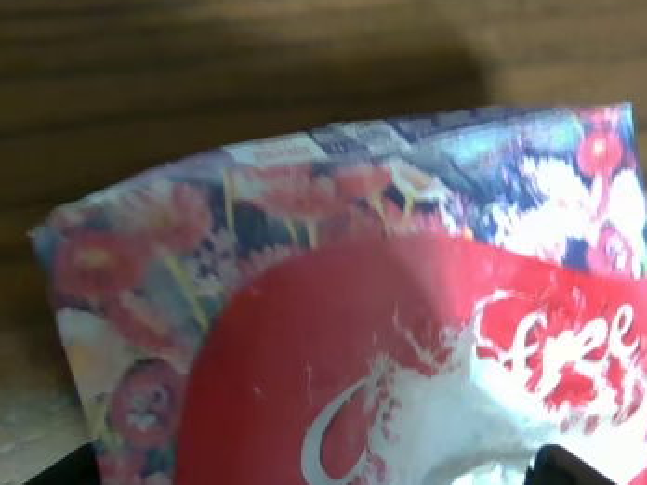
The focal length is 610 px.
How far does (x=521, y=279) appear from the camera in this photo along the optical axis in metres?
0.11

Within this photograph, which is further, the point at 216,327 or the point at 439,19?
the point at 439,19

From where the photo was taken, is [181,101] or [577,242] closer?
[577,242]

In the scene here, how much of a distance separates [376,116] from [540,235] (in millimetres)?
69

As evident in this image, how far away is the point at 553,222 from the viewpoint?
111 millimetres

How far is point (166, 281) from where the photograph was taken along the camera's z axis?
83mm

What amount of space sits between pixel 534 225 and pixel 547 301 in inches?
0.55

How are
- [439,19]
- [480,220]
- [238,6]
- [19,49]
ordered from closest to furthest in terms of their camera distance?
[480,220] → [19,49] → [238,6] → [439,19]

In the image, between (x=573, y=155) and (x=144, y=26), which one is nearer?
(x=573, y=155)

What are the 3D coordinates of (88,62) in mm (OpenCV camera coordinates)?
(-53, -40, 136)

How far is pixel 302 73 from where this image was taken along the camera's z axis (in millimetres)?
157

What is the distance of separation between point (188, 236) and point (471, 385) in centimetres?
5.2

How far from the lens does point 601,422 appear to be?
112 millimetres

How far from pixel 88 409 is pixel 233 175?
0.127ft

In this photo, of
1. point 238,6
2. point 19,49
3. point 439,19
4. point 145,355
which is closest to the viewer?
point 145,355

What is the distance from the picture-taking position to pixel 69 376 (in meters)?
0.13

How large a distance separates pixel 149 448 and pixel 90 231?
3.1 centimetres

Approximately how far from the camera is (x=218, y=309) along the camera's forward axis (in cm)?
8.4

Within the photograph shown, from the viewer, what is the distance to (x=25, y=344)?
127 mm

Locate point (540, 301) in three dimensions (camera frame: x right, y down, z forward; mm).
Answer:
(39, 11, 108)

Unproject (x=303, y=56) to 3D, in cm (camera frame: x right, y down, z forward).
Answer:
(-0.5, -4.8, 15.7)

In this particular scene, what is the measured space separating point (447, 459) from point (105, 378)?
5.5cm

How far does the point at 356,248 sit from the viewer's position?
3.68 inches
